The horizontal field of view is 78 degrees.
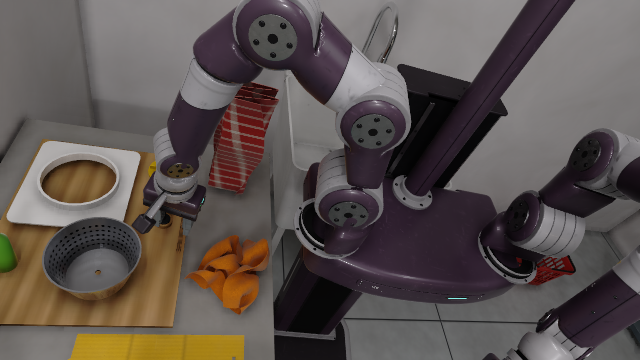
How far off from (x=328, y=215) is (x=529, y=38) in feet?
1.252

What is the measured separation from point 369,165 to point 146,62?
131.6 cm

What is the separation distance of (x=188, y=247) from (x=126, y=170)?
263 mm

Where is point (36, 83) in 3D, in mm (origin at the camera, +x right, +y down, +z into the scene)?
(-786, -268, 1102)

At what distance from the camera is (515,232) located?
0.713m

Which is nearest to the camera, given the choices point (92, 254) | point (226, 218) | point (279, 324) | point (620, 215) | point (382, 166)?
point (382, 166)

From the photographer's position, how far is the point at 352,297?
1.272 meters

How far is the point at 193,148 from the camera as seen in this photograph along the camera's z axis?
561 mm

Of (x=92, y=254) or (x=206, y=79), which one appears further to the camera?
(x=92, y=254)

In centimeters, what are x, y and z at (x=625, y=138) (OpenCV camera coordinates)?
(44.7, -6.1, 58.1)

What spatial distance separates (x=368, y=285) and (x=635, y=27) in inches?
68.56

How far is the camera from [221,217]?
40.69 inches

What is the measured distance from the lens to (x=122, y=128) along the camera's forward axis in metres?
1.765

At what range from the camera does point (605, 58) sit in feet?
5.724

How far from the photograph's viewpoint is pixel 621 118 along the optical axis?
204.0 cm

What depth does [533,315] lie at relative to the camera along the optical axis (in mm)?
2202

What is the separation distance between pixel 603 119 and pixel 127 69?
7.400 ft

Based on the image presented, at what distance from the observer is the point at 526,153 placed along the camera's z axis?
2.171 meters

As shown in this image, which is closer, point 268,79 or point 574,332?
point 574,332

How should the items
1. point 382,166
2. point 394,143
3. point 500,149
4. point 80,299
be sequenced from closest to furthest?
point 394,143 → point 382,166 → point 80,299 → point 500,149

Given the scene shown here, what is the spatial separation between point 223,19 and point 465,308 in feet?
6.742

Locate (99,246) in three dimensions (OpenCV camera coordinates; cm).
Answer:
(-48.1, 14.5, 86.8)

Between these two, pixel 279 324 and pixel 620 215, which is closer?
pixel 279 324
